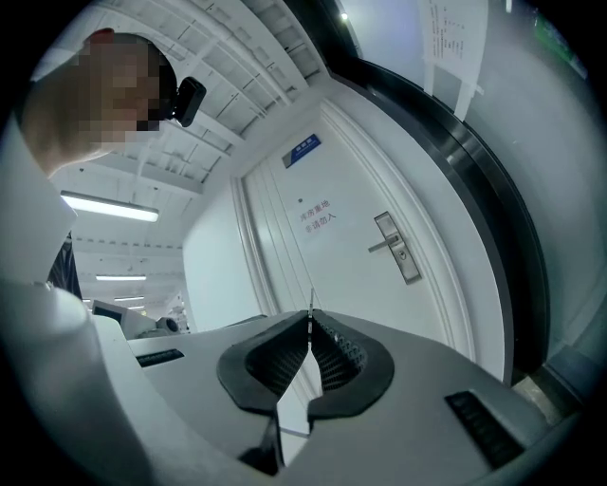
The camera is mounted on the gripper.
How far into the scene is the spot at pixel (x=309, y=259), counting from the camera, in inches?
29.5 inches
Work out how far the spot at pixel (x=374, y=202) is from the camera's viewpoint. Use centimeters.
62.5 centimeters
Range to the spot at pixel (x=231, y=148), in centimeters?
127.2 centimeters
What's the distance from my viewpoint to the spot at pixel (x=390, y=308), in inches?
21.2 inches
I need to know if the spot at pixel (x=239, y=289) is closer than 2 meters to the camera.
yes
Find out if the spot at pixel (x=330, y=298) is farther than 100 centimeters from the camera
no
